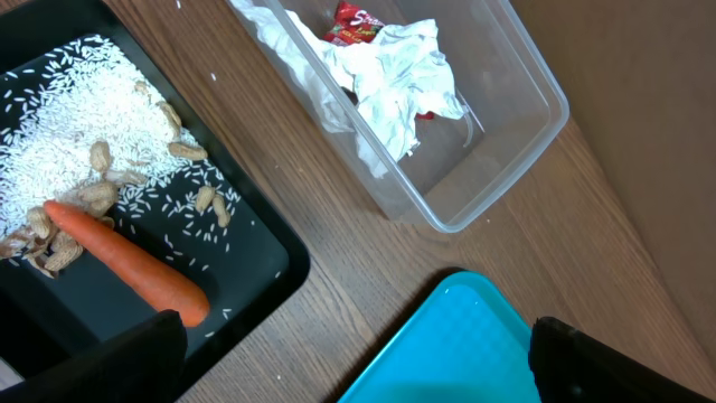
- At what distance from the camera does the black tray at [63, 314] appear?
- 26 cm
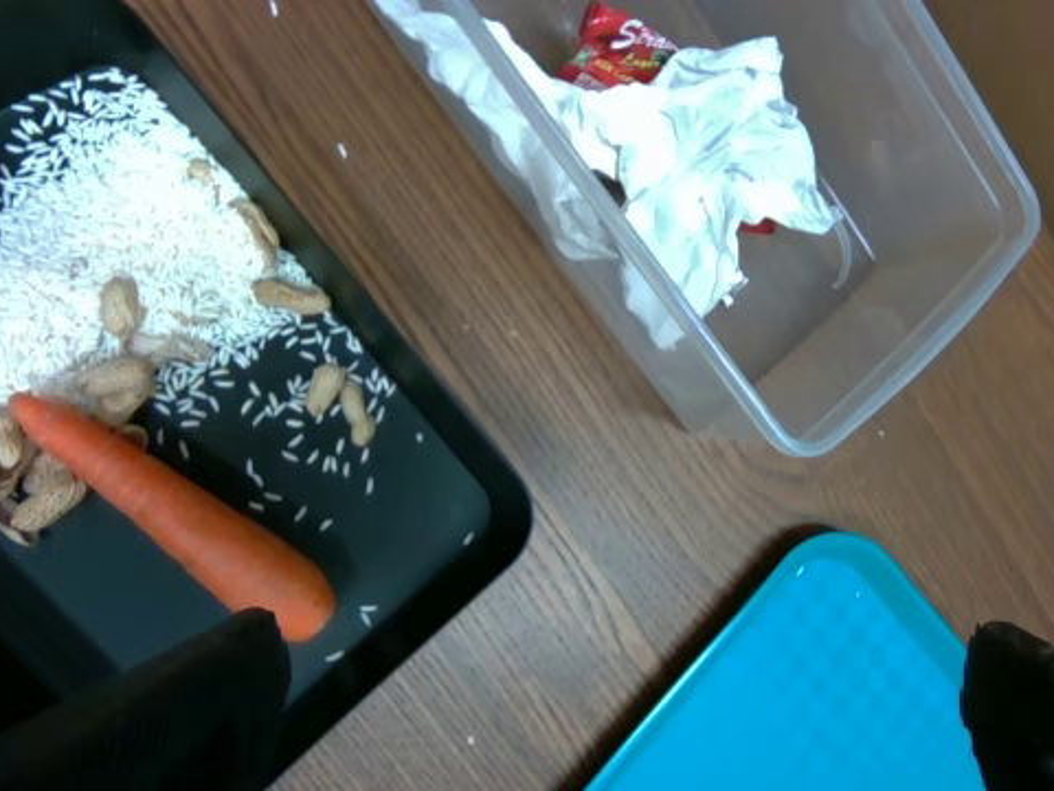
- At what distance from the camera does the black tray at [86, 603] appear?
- 27 cm
